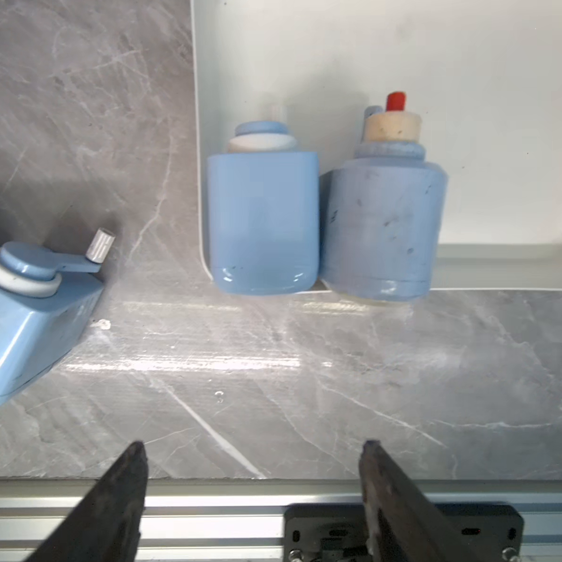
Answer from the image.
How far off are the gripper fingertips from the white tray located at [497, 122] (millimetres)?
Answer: 254
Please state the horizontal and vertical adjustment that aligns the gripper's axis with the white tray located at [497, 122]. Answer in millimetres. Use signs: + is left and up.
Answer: [-164, 79]
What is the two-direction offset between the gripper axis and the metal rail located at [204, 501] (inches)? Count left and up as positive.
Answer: [1.7, -7.4]
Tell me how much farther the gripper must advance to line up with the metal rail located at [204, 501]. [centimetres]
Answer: 9.8
